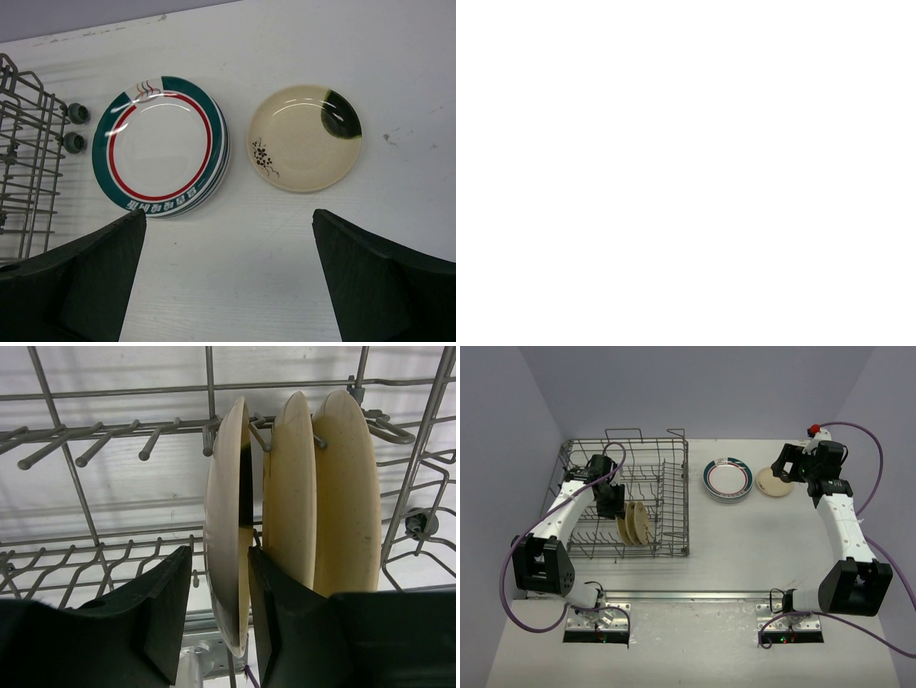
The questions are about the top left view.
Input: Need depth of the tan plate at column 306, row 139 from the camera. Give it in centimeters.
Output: About 38.7 cm.
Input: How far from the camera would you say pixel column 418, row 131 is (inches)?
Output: About 14.0 in.
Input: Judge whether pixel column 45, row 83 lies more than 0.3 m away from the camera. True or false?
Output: True.
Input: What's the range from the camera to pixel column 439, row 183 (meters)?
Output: About 0.339 m.
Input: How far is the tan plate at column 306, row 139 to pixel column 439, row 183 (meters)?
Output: About 0.170 m.
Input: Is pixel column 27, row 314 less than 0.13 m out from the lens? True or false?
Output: True.
